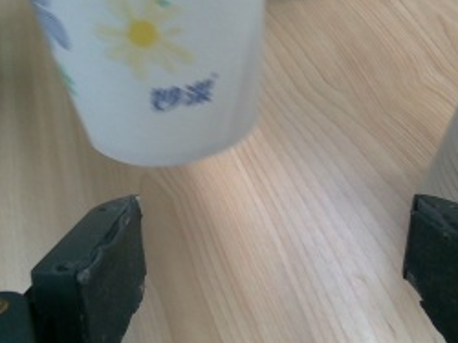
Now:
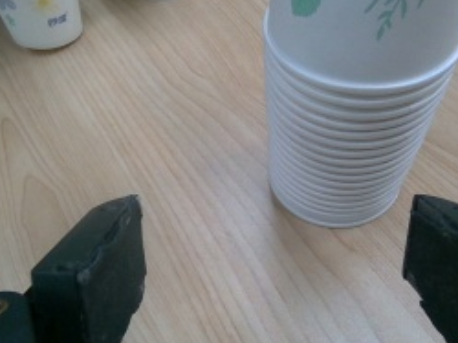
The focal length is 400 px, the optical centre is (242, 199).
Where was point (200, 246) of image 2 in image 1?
[329, 285]
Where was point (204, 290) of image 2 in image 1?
[332, 338]
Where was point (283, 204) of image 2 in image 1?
hidden
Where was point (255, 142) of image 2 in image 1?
[396, 172]
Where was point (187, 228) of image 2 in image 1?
[315, 261]
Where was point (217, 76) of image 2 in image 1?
[353, 90]
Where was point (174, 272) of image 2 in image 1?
[299, 310]
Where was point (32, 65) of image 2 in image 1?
hidden
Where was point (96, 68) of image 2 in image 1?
hidden
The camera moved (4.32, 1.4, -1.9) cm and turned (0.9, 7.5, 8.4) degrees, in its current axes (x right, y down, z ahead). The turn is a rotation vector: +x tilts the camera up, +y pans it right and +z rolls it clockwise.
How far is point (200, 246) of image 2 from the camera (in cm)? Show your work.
Match in image 1: (329, 285)
Lens distortion: small
Corrected for the turn = (329, 285) rotated by (-0.9, -7.5, -8.4) degrees = (288, 280)
Disparity in x = 288 - 200 = 88 px
Pixels from centre = 288 - 242 = 46 px
Depth = (focal length × move right - pixels from centre × move ahead) / disparity = (400 × 4.32 - 46 × (-1.9)) / 88 = (1728 - (-87.4)) / 88 = 1815.4 / 88 = 20.6 cm
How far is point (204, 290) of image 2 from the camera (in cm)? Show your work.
Match in image 1: (332, 338)
Lens distortion: small
Corrected for the turn = (332, 338) rotated by (-0.9, -7.5, -8.4) degrees = (298, 331)
Disparity in x = 298 - 204 = 94 px
Pixels from centre = 298 - 242 = 56 px
Depth = (focal length × move right - pixels from centre × move ahead) / disparity = (400 × 4.32 - 56 × (-1.9)) / 94 = (1728 - (-106.4)) / 94 = 1834.4 / 94 = 19.5 cm
